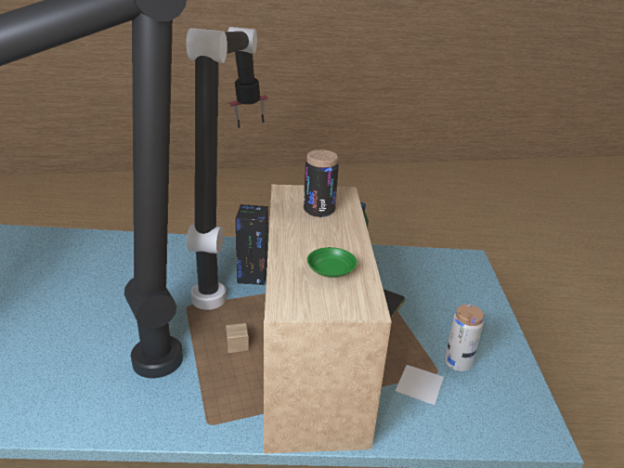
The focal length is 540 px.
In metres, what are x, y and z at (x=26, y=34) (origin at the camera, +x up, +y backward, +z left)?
(0.268, -0.753, 0.383)

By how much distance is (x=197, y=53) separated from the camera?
1.103 metres

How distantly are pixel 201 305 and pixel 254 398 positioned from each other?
312mm

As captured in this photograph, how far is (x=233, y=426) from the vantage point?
1.015m

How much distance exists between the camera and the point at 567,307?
8.032ft

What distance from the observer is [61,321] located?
1255 millimetres

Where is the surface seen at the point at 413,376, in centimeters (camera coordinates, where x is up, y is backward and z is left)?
(-30.6, -113.5, -21.9)

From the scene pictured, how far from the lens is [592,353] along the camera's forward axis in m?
2.180

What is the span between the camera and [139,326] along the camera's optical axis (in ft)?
3.535

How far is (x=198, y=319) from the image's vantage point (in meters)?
1.277

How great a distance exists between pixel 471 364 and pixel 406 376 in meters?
0.149

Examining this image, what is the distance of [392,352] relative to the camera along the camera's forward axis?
1.202m

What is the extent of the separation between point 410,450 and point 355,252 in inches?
14.99

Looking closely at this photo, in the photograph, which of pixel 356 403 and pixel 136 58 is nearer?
pixel 136 58

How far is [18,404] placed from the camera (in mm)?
1048

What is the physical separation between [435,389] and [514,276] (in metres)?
1.743

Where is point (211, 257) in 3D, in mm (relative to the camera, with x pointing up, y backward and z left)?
(-55, -1256, 231)

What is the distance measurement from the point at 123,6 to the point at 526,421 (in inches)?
40.21

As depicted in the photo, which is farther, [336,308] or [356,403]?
[356,403]

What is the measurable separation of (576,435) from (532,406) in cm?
93.7
